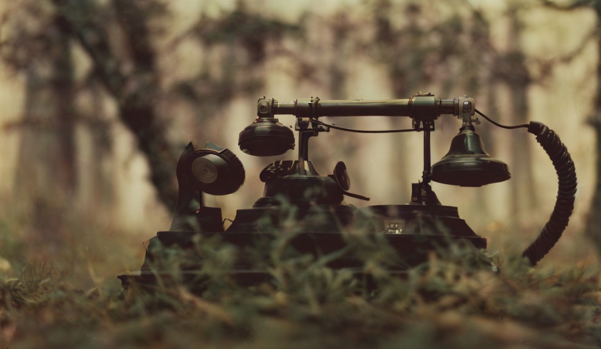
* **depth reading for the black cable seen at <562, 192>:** 66.6cm.
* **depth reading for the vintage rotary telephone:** 63.4cm.
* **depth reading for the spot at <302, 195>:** 62.6cm.
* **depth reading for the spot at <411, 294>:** 50.7cm.
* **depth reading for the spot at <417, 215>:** 59.7cm.
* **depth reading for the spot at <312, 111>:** 67.9cm.
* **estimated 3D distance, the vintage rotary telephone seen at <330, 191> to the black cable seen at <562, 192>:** 21.5cm.
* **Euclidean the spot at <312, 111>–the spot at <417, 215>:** 14.9cm.
